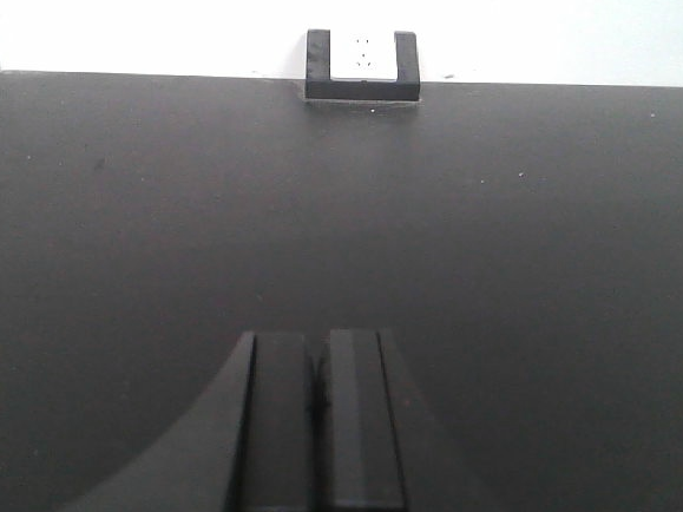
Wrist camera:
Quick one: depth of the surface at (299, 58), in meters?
0.794

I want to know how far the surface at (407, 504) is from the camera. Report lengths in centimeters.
7.3

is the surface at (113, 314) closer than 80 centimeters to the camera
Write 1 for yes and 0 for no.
1

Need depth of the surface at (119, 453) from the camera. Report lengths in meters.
0.273

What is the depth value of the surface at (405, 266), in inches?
16.6

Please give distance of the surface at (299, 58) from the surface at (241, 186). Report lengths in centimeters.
35.2

